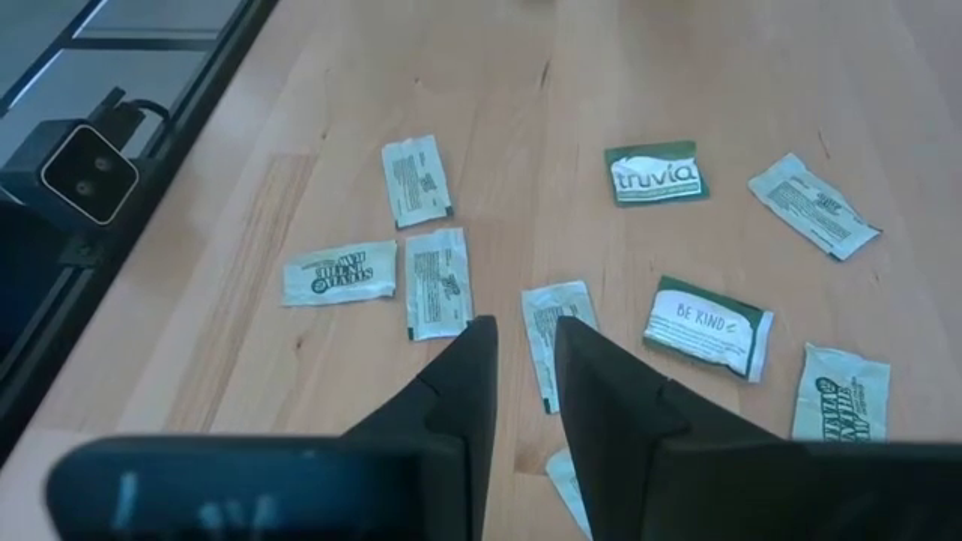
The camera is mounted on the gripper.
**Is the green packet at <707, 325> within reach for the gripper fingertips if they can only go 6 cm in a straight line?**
No

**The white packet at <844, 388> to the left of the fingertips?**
No

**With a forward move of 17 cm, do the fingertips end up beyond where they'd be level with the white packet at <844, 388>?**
Yes

